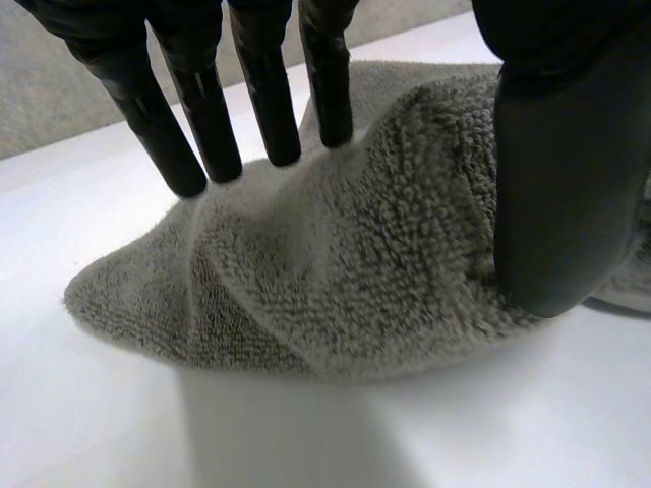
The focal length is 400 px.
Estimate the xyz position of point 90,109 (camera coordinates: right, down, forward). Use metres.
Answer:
(-0.334, -0.195, 0.559)

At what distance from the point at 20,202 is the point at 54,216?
0.229ft

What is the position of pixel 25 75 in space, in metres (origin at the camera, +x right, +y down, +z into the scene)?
(-0.390, -0.223, 0.514)

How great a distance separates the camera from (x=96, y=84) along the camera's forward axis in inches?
21.58

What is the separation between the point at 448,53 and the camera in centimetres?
57.8

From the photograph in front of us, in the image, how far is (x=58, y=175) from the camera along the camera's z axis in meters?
0.49

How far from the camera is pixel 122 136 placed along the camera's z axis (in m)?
0.54

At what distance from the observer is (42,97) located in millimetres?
531

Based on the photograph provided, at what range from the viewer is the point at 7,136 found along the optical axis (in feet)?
1.76

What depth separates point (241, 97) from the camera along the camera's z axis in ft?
1.90

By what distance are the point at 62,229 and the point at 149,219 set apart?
0.09 meters

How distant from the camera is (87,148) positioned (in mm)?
529

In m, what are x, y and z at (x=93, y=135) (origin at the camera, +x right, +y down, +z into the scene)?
(-0.329, -0.158, 0.558)

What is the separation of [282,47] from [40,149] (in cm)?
38.2

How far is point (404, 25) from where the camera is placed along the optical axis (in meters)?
0.68
